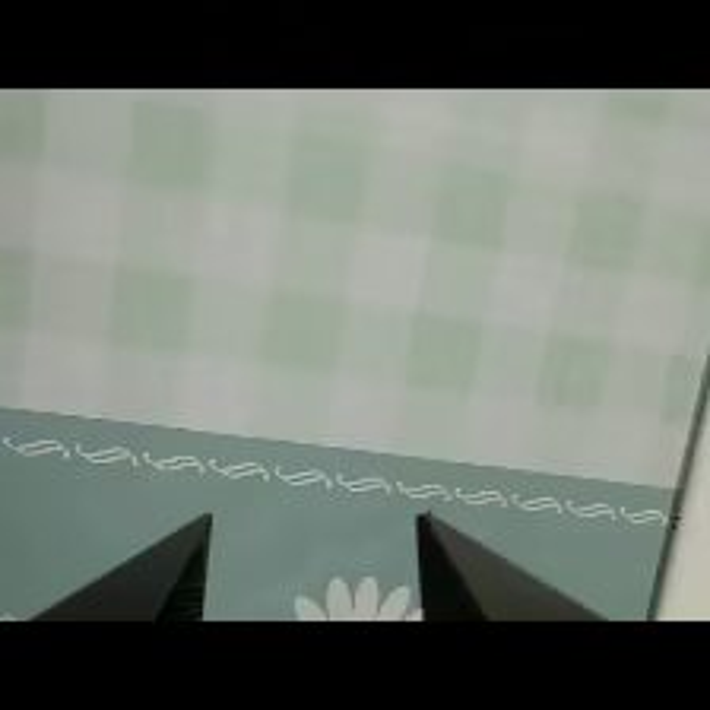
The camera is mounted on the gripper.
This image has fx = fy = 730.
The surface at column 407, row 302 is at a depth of 401 millimetres.
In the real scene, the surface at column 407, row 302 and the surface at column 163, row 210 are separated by 139 millimetres, point to point.
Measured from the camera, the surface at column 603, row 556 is 441 millimetres away.
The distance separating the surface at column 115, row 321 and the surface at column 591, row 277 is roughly 266 millimetres.
